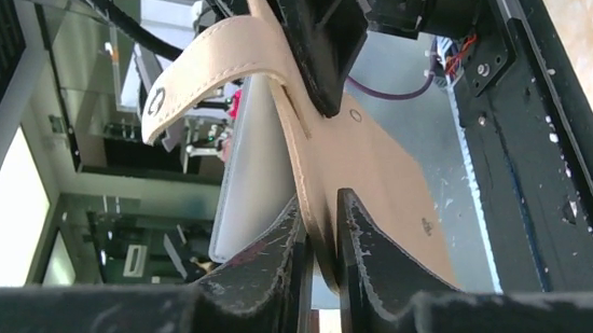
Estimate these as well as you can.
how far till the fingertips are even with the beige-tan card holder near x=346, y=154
0.028 m
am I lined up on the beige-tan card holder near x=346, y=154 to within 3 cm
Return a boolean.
true
